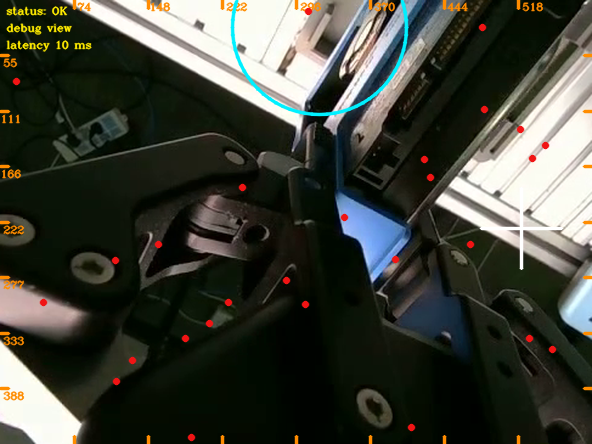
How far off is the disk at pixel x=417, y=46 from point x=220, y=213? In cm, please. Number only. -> 7.0
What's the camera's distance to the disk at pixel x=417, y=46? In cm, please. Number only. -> 12.7
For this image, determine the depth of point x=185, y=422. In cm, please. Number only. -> 6.1
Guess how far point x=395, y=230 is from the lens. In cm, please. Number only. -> 13.5
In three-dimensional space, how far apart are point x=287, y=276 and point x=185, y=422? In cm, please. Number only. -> 3.9
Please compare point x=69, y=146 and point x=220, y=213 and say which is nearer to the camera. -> point x=220, y=213
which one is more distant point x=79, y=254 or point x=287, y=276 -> point x=287, y=276
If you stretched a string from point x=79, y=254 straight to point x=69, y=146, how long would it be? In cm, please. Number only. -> 148.6
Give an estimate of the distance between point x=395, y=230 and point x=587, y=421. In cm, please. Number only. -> 6.3
